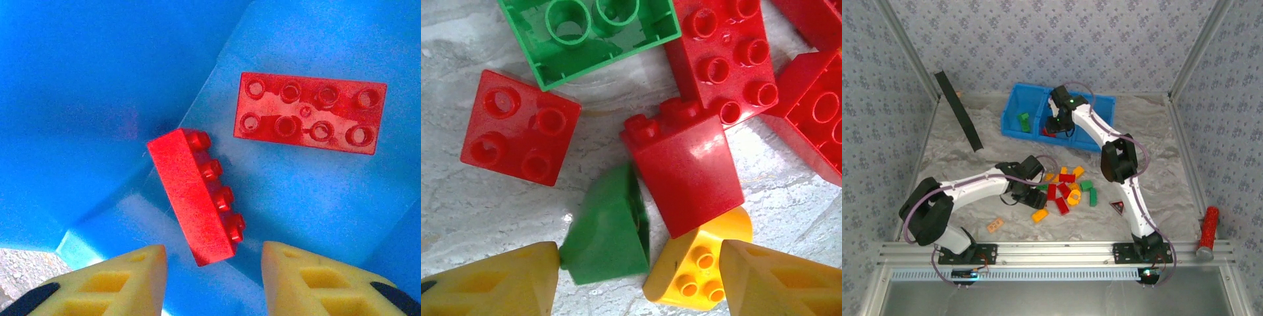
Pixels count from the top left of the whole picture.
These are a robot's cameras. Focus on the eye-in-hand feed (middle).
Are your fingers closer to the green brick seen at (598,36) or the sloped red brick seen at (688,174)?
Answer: sloped red brick
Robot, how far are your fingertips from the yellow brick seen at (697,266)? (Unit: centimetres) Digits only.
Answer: 3.9
